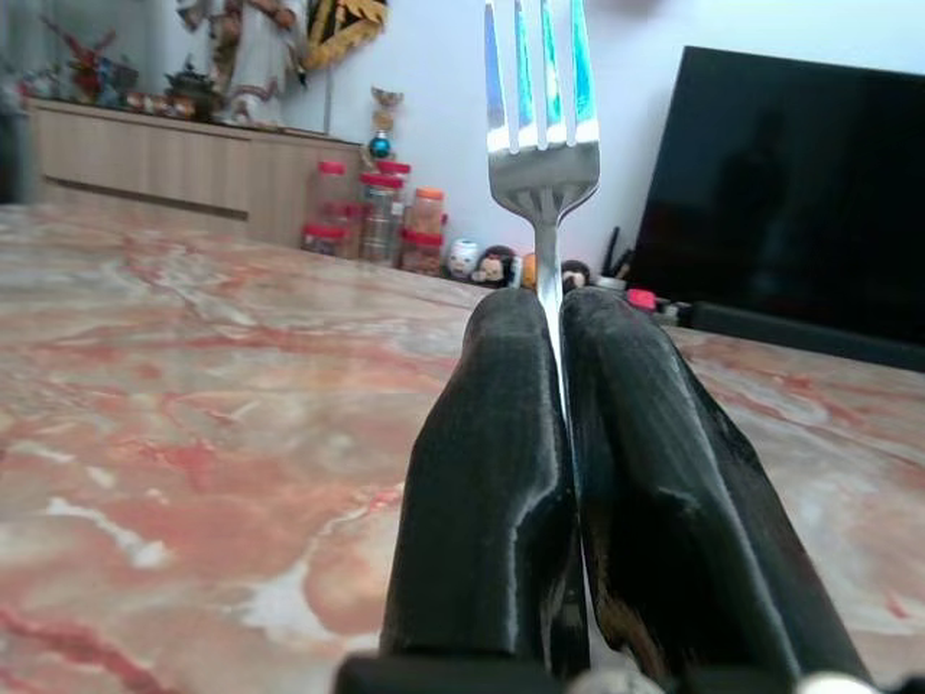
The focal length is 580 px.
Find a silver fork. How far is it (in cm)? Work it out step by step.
Location: (541, 184)
Opposite edges: (491, 193), (592, 191)
Size in the image = √((592 − 491)² + (193 − 191)²) = 101 px
Real size ≈ 1.9 cm
Distance from the camera = focal length × real size ÷ size in the image = 580 × 1.9 ÷ 101 = 10.9 cm
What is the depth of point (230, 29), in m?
1.48
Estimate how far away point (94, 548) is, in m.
0.25
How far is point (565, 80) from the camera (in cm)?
11.6
